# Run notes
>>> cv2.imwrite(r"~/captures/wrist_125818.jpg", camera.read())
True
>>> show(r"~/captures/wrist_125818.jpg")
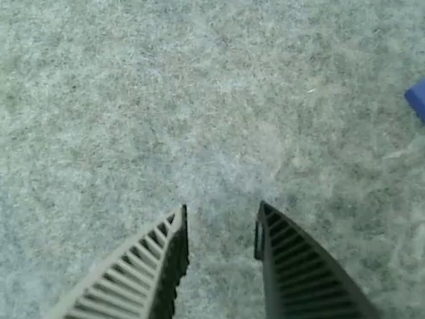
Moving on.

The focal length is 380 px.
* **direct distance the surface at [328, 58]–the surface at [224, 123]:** 53 mm
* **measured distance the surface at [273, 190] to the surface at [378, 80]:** 65 mm
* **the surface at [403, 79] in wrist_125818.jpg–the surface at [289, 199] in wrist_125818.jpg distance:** 70 mm
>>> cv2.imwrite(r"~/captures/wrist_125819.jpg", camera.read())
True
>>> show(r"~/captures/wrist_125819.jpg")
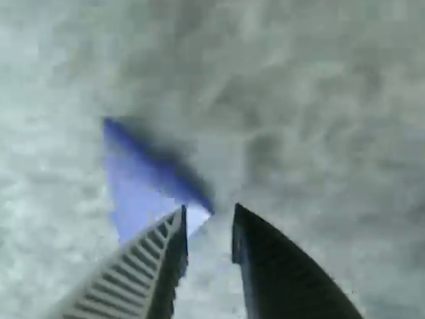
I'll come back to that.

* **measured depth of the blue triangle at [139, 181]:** 132 mm
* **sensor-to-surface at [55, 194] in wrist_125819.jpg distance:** 135 mm
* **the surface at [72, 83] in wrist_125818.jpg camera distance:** 171 mm
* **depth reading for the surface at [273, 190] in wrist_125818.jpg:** 149 mm
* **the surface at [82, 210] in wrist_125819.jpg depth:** 137 mm
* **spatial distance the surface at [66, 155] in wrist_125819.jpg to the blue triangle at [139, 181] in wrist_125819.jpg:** 25 mm
